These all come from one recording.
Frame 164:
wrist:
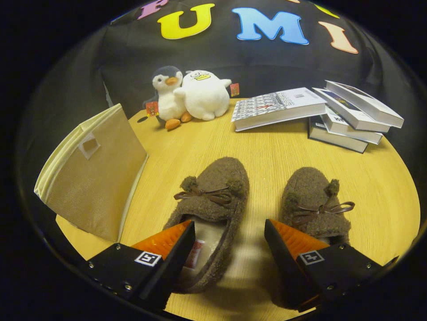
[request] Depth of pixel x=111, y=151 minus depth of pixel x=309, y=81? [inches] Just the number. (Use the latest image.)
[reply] -10.8
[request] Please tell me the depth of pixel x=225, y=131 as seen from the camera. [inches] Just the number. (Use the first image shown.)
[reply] 15.0
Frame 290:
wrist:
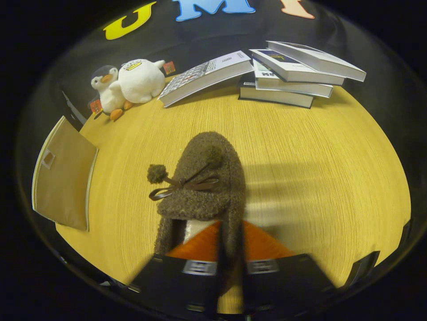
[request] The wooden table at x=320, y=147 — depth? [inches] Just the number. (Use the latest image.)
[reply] 7.7
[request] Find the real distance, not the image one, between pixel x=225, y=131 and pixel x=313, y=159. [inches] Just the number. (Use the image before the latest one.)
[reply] 9.2
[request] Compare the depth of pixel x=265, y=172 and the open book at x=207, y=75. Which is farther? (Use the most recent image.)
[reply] open book at x=207, y=75
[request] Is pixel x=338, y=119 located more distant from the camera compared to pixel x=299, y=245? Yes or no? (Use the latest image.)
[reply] yes
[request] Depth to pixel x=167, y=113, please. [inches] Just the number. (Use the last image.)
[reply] 13.1
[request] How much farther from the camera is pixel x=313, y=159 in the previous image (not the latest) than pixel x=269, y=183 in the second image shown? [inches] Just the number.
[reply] 2.3
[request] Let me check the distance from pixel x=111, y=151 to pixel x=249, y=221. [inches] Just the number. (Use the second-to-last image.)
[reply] 11.0
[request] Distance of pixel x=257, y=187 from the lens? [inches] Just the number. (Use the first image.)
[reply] 9.3
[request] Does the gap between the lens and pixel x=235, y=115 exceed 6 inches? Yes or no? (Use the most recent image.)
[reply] yes
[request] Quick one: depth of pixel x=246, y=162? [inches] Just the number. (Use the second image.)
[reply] 8.4
